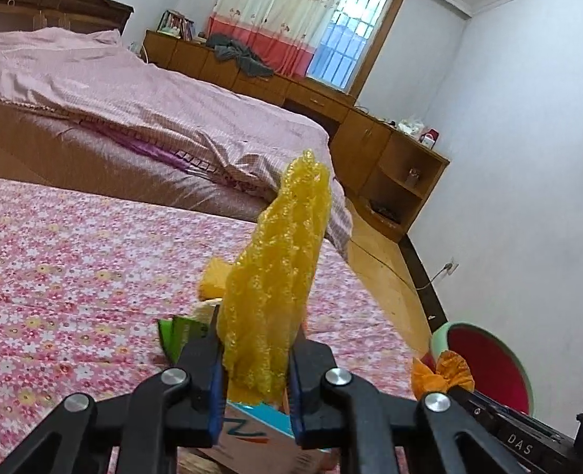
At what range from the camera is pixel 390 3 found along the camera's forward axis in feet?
8.98

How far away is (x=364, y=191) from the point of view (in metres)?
2.90

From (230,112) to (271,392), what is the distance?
61.45 inches

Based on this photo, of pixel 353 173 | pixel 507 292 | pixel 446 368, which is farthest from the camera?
pixel 353 173

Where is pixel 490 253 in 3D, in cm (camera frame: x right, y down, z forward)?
(104.1, 8.7, 146.2)

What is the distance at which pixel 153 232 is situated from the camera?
0.36 metres

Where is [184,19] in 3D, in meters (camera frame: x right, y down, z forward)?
(-1.123, -2.423, 2.855)

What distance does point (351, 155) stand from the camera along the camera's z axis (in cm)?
300.1

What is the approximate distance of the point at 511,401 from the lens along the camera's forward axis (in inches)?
16.45

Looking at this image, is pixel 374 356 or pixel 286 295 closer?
pixel 286 295

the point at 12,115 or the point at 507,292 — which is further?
the point at 507,292

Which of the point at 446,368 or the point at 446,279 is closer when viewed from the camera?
the point at 446,368

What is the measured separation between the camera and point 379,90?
10.304 feet

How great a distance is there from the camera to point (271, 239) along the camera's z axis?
9.6 cm

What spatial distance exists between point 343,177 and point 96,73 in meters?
2.38

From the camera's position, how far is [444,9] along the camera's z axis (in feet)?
8.61

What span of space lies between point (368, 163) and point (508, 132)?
146.7 centimetres

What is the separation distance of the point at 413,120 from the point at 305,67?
128.5cm

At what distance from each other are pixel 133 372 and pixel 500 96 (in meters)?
2.50

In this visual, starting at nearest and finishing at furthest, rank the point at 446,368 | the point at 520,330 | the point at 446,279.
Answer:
1. the point at 446,368
2. the point at 520,330
3. the point at 446,279

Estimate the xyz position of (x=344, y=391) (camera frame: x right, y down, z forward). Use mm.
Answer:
(13, 37, 71)

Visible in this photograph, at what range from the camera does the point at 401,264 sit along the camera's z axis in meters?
2.29

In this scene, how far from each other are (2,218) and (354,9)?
3759mm
